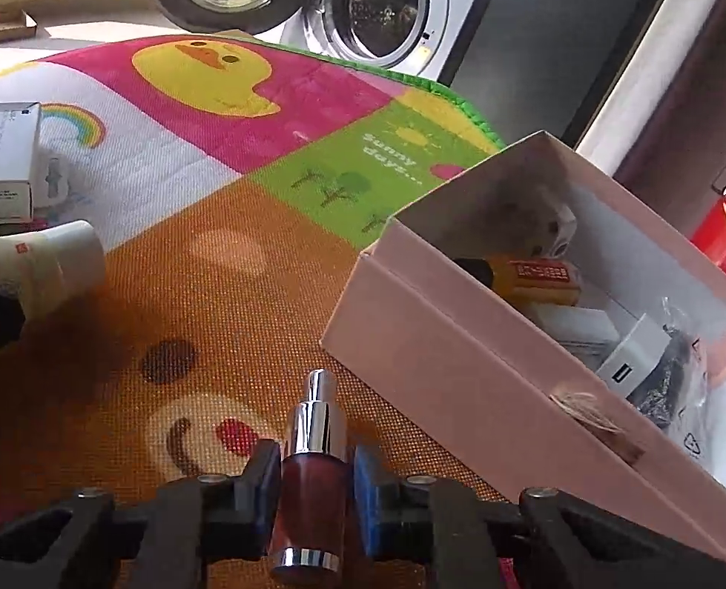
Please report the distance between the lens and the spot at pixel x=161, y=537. 2.8 in.
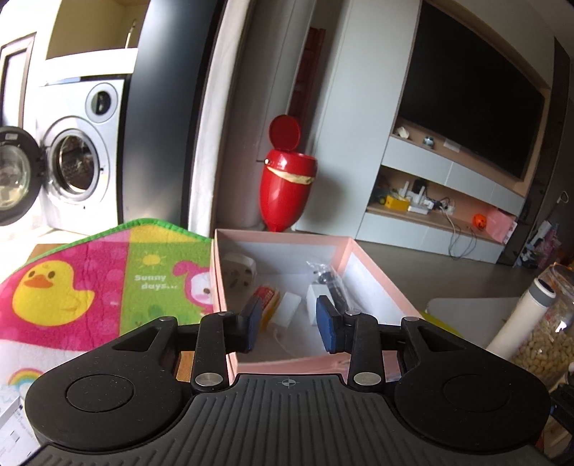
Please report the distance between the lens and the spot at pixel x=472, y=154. 68.4 in.
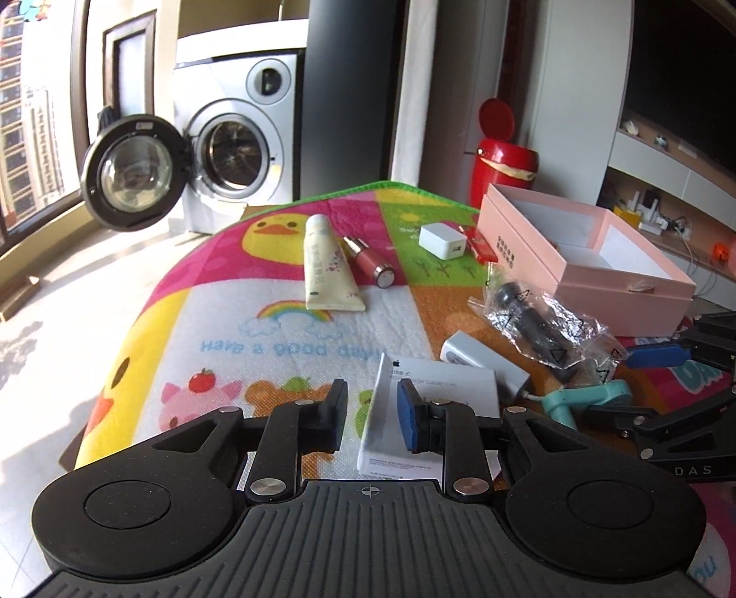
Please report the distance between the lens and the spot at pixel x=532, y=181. 44.5 in.
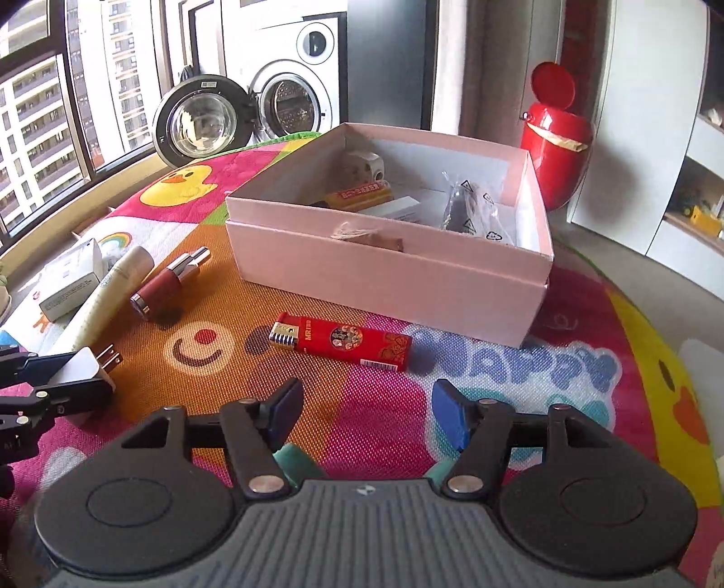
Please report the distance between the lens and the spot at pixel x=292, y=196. 10.6 in.
